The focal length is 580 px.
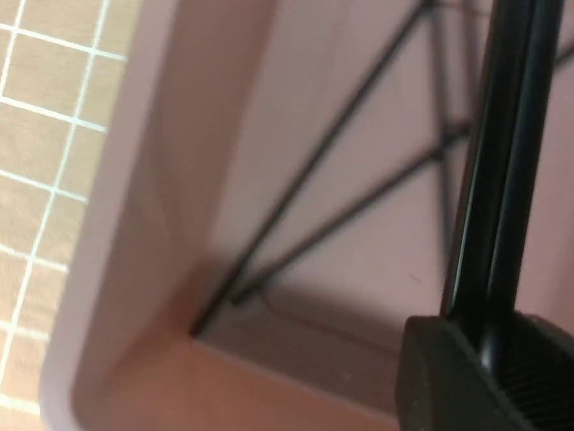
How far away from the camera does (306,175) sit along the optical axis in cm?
30.7

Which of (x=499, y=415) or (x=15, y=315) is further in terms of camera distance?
(x=15, y=315)

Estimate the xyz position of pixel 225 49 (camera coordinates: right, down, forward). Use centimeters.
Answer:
(-2.9, -7.7, 26.8)

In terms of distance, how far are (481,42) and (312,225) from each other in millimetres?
125

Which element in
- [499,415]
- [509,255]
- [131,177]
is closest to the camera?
[499,415]

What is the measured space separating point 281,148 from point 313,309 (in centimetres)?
8.7

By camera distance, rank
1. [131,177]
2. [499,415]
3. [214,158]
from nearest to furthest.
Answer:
1. [499,415]
2. [131,177]
3. [214,158]

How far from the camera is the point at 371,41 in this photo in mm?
306

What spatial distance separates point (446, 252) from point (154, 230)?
14.7cm

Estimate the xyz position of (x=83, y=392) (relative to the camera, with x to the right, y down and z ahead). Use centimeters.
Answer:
(-8.2, 7.1, 22.9)

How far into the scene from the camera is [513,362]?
0.356 ft

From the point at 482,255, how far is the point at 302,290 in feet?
0.651

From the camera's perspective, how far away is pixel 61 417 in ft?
0.739

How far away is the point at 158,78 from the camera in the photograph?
0.219 meters

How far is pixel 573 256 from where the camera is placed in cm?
29.1

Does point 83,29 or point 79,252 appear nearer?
point 79,252

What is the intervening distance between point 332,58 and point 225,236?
0.361 ft

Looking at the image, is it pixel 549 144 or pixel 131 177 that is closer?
pixel 131 177

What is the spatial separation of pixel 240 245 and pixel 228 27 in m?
0.112

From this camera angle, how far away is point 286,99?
1.017ft

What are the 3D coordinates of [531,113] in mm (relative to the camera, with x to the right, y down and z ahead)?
(44, -18, 108)

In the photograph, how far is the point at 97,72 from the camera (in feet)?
1.055

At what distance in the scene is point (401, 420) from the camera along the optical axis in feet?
0.373
